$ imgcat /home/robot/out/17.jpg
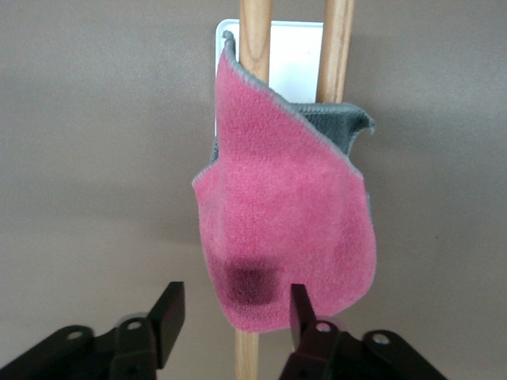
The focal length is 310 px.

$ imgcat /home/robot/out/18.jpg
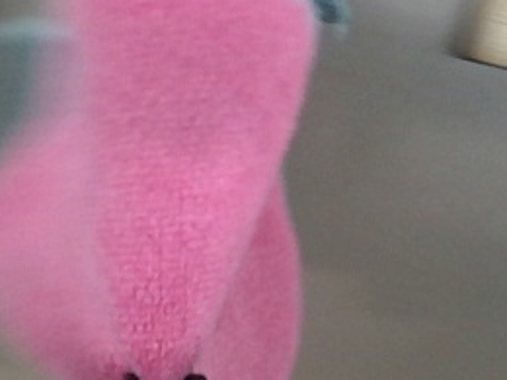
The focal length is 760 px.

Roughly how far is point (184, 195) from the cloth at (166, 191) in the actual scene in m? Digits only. 0.003
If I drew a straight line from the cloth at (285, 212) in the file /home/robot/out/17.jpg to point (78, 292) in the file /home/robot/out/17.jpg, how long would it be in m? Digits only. 0.288
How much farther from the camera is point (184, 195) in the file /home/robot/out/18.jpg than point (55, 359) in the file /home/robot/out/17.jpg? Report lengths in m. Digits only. 0.049
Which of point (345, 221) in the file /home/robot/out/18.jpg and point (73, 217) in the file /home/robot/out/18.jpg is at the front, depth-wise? point (73, 217) in the file /home/robot/out/18.jpg
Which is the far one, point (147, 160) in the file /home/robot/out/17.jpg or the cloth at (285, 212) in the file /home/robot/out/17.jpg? point (147, 160) in the file /home/robot/out/17.jpg
